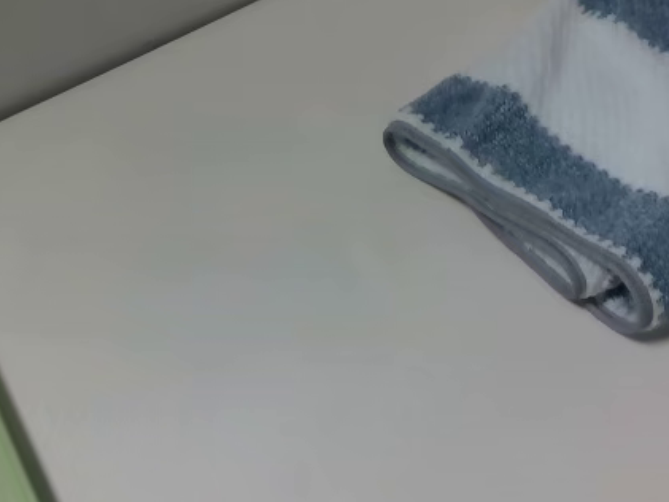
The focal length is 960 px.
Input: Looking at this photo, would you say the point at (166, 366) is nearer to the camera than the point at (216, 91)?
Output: yes
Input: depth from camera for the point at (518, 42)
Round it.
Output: 52 cm
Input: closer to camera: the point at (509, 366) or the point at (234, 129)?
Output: the point at (509, 366)
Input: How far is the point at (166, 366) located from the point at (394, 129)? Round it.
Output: 17 cm
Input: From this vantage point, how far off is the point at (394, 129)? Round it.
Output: 51 cm
